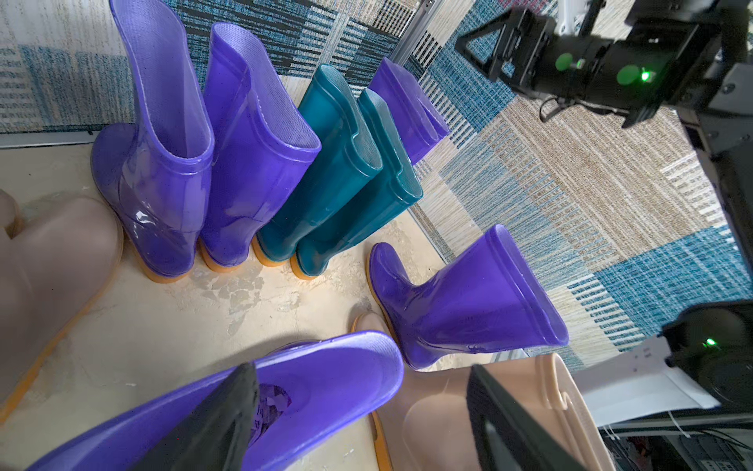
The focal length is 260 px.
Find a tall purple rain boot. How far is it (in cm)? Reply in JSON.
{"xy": [482, 308], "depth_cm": 36.5}
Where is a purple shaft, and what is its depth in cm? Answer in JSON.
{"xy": [268, 148], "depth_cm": 21.9}
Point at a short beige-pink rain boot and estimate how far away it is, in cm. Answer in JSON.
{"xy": [59, 262], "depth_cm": 27.1}
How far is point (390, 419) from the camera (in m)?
0.38
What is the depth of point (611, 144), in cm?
52.4
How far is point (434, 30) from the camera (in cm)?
67.6
